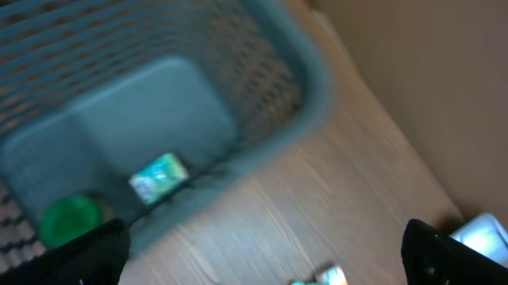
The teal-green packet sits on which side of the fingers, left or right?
left
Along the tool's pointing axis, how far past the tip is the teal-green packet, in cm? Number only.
28.7
